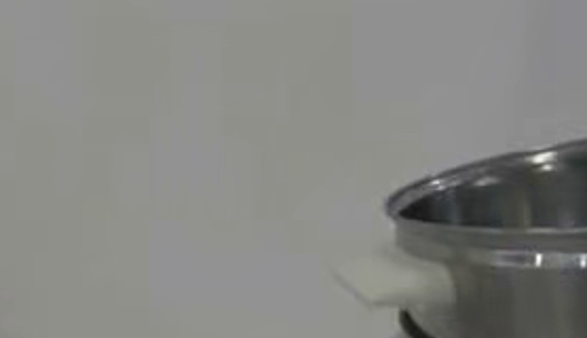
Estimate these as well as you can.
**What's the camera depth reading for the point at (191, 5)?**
69.6 centimeters

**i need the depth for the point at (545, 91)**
74.2 centimeters

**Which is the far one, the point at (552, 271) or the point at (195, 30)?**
The point at (195, 30)

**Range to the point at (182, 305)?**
71.8 centimeters

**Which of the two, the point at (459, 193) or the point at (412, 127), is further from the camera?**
The point at (412, 127)

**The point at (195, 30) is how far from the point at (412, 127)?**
23.7 centimeters

